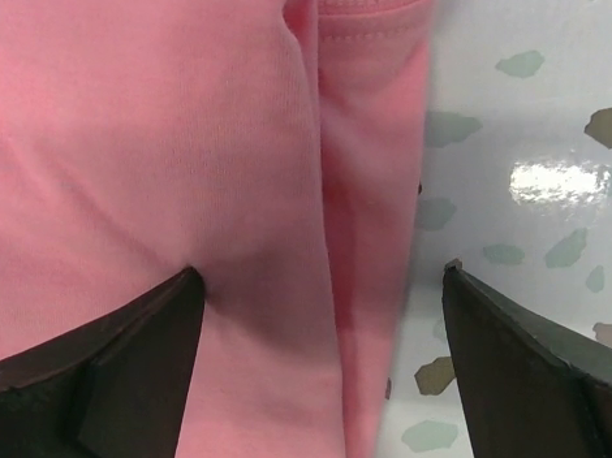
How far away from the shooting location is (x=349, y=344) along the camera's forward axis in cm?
15.5

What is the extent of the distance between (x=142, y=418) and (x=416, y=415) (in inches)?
4.11

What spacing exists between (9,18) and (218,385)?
115 mm

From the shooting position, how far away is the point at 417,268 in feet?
0.49

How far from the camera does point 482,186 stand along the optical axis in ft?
0.45

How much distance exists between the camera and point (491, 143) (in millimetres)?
131

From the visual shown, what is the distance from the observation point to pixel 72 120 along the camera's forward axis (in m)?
0.13

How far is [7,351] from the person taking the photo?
167 millimetres

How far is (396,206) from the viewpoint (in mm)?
135

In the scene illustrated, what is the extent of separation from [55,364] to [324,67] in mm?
84

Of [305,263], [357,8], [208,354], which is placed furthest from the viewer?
[208,354]

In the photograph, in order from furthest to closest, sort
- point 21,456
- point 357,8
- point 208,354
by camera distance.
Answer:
point 208,354 → point 357,8 → point 21,456

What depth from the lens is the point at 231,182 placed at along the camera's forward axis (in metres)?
0.13

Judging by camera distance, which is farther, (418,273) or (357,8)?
(418,273)

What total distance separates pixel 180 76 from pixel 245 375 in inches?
3.53

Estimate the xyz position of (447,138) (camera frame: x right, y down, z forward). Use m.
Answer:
(0.037, -0.024, 0.132)

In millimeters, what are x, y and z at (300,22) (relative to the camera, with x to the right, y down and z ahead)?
(-1, -45, 112)

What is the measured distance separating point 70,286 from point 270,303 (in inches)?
2.36

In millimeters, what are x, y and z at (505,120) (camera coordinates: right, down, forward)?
(51, -28, 127)

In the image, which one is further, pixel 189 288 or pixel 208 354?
pixel 208 354

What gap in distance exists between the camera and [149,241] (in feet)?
0.46

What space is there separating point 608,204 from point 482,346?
0.06 m
